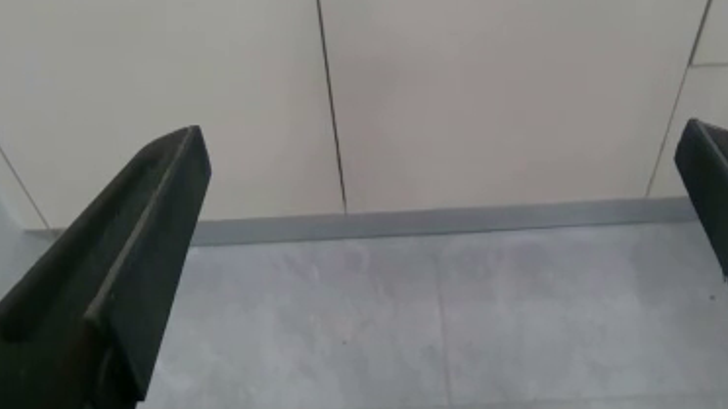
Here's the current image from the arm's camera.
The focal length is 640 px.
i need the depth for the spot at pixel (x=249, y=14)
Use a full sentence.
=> The camera is separated from the spot at pixel (x=249, y=14) by 26.1 inches.
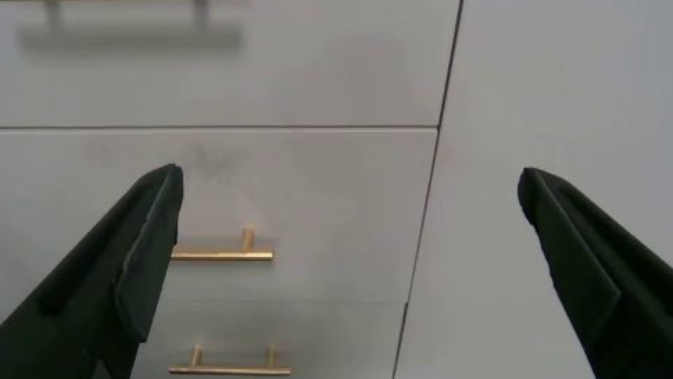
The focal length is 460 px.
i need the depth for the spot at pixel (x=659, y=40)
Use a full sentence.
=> The camera is separated from the spot at pixel (x=659, y=40) by 12.7 inches.
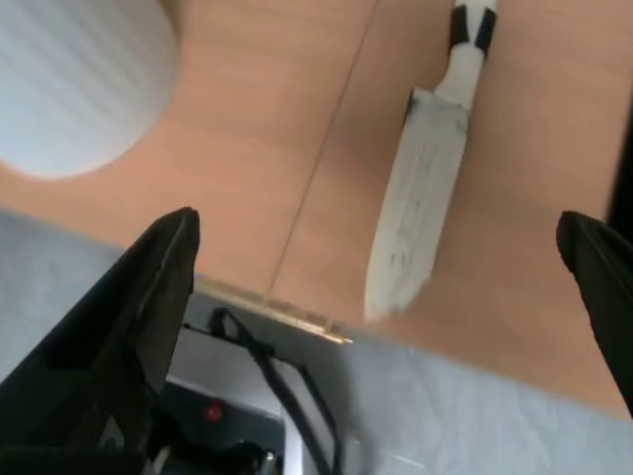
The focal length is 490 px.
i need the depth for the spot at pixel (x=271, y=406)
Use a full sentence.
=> The camera is separated from the spot at pixel (x=271, y=406) by 43.8 inches.
